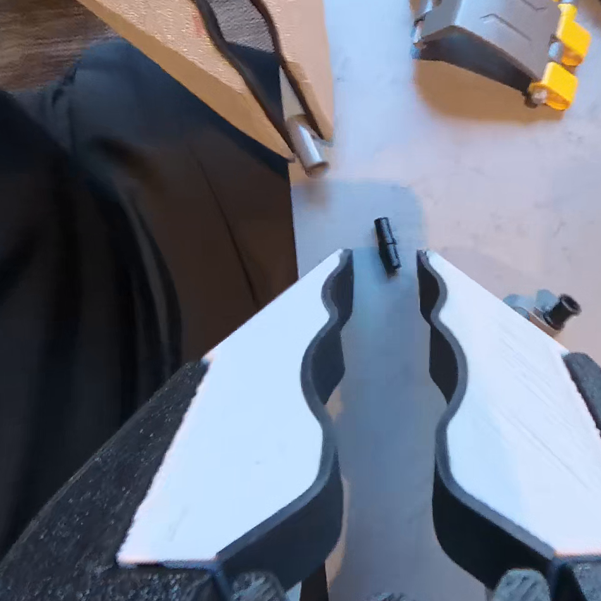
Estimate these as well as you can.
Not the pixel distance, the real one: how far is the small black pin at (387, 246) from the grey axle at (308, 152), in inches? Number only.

1.4

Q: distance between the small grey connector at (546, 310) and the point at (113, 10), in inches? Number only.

5.4

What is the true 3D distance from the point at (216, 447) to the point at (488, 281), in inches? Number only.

4.1

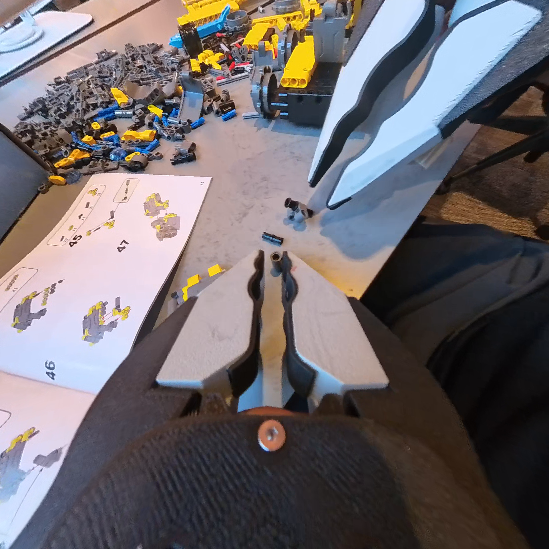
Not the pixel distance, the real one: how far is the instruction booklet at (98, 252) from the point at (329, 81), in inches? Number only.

9.4

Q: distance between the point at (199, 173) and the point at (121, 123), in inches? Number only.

5.6

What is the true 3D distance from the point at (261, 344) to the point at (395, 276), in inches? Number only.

8.1

